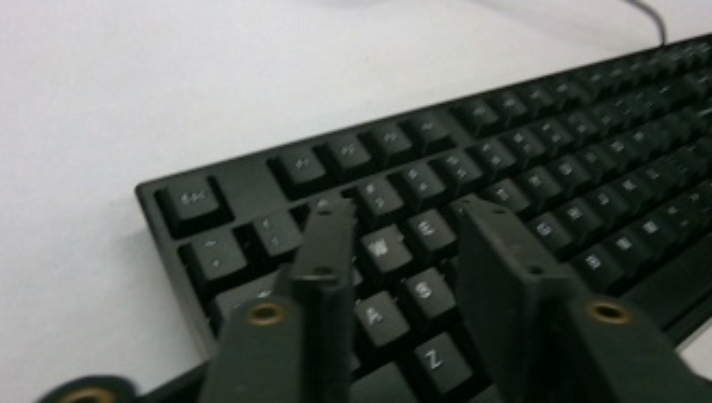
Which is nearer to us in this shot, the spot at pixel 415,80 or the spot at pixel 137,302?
The spot at pixel 137,302.

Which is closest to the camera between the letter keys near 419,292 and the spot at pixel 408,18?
The letter keys near 419,292.

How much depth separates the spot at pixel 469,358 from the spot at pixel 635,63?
12 cm.

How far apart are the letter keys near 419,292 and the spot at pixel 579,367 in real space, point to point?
8 cm.

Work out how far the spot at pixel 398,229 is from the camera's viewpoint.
16 cm.

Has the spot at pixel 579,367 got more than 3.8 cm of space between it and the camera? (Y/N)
Y.

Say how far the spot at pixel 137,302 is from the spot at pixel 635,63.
28 cm.

